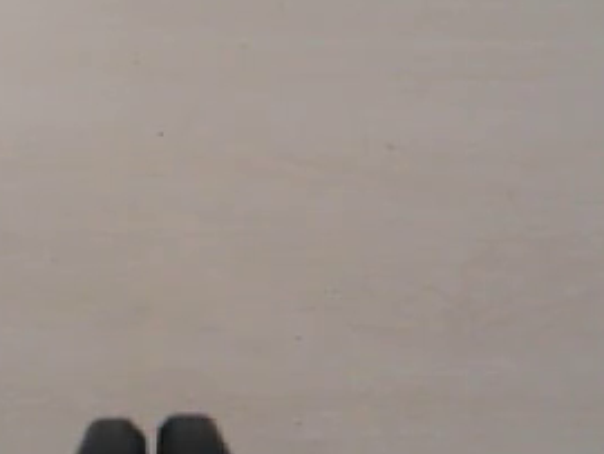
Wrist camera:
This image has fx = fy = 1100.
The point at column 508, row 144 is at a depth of 50.7 cm.
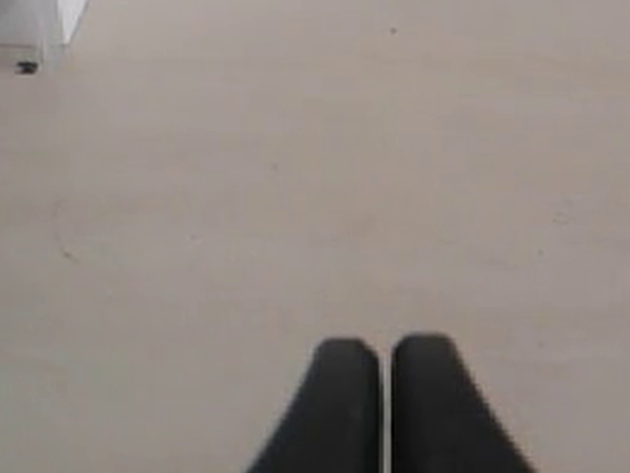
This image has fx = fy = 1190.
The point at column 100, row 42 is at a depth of 49.2 cm.
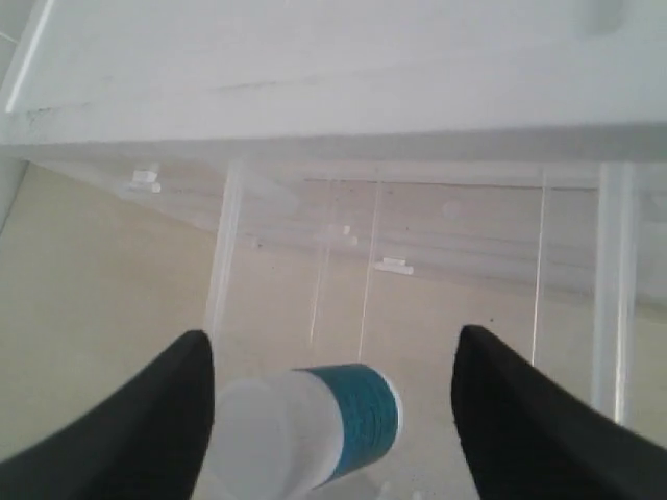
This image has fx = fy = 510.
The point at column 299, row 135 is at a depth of 15.1 cm.
